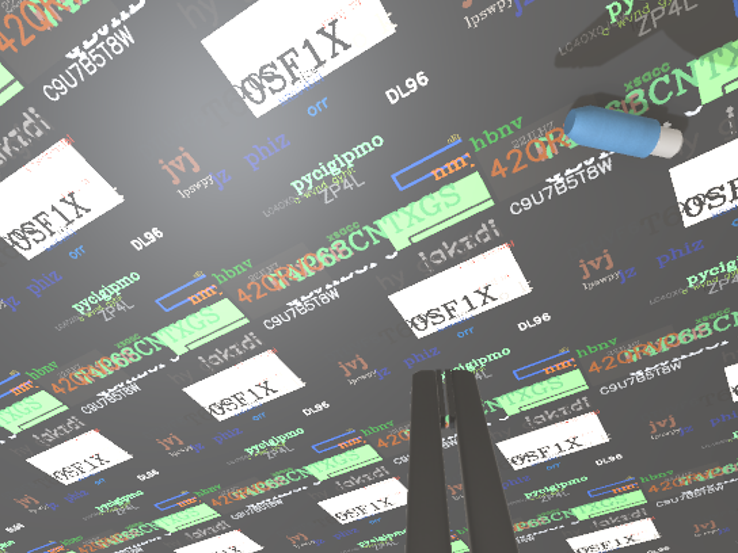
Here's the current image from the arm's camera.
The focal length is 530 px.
Determine the distance from the spot at pixel (x=209, y=384) to the plug located at (x=622, y=133). Answer in a sentence.
The spot at pixel (x=209, y=384) and the plug located at (x=622, y=133) sit about 11.2in from each other.
Could you check if the spot at pixel (x=665, y=508) is closer to the camera than 7in? (yes/no)
No
Tell me if the plug located at (x=622, y=133) is nearer to the camera than 20in. (yes/no)
Yes
Is it the spot at pixel (x=227, y=4) or the spot at pixel (x=433, y=363) that's closer to the camera? Answer in a sentence.
Of the spot at pixel (x=227, y=4) and the spot at pixel (x=433, y=363), the one in front from the camera's view is the spot at pixel (x=227, y=4).
Checking: how far is the spot at pixel (x=45, y=176) from the spot at pixel (x=665, y=508)? Answer in a sentence.
The distance separating the spot at pixel (x=45, y=176) and the spot at pixel (x=665, y=508) is roughly 19.7in.
So which is further, the spot at pixel (x=209, y=384) or the spot at pixel (x=45, y=176)? Answer in a sentence.
Between the spot at pixel (x=209, y=384) and the spot at pixel (x=45, y=176), the object deeper in the scene is the spot at pixel (x=209, y=384).
What distance separates the spot at pixel (x=605, y=111) from the camera? Answer in a sentence.
From the viewpoint of this photo, the spot at pixel (x=605, y=111) is 9.0in away.
